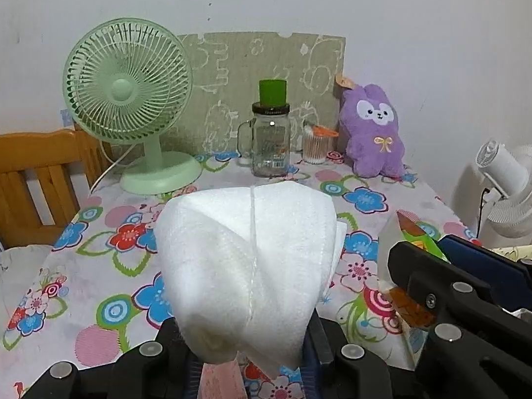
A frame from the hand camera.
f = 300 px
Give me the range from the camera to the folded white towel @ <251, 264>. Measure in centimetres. 9.0 cm
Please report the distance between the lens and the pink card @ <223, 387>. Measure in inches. 9.4 in
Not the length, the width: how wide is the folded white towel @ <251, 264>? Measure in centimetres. 5.8 cm
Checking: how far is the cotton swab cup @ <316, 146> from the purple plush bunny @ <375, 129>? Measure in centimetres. 13.3 cm
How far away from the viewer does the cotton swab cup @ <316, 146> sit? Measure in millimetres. 628 mm
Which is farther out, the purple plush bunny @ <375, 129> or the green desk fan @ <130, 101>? the purple plush bunny
